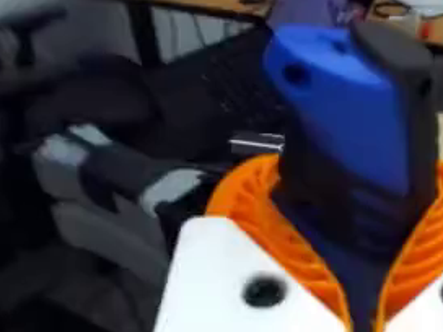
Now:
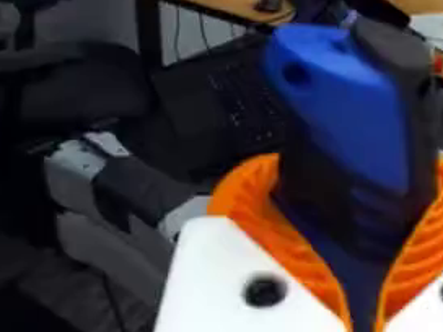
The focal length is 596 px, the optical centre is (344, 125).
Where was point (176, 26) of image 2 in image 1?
[171, 28]
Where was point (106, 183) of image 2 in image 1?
[92, 171]
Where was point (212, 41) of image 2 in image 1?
[207, 38]
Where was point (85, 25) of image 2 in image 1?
[82, 40]
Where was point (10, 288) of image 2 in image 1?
[43, 302]
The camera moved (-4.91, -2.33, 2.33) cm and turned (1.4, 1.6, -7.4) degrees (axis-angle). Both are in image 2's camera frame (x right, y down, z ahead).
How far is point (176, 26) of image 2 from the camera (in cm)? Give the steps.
In image 1: (171, 28)
Lens distortion: small
With the camera's turn undone = (171, 28) rotated by (-1.4, -1.6, 7.4) degrees = (167, 20)
Disparity in x = 167 - 176 = -9 px, too small to triangulate
Depth ≈ 281.7 cm
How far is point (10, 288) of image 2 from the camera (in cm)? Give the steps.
In image 1: (43, 302)
Lens distortion: small
With the camera's turn undone = (43, 302) rotated by (-1.4, -1.6, 7.4) degrees = (-2, 278)
Disparity in x = -2 - 10 = -12 px
Pixels from centre = -2 - 344 = -346 px
Depth = (focal length * move right - pixels from centre * move ahead) / disparity = (596 * (-4.91) - (-346) * 2.33) / (-12) = (-2926.36 - (-806.18)) / (-12) = -2120.18 / (-12) = 176.7 cm
